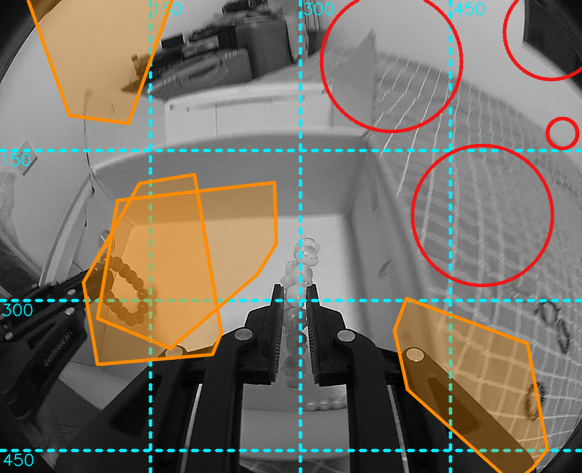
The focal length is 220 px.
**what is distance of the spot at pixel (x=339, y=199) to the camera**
~10.1 in

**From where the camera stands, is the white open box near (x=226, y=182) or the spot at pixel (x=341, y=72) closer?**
The white open box near (x=226, y=182)

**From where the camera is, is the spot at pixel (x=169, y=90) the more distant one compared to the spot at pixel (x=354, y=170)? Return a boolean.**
True

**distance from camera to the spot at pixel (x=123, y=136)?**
~9.4 in

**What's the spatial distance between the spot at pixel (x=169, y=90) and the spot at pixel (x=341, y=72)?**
~19.9 in

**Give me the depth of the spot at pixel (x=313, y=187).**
~9.5 in

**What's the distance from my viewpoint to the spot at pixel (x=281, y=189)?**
~9.5 in

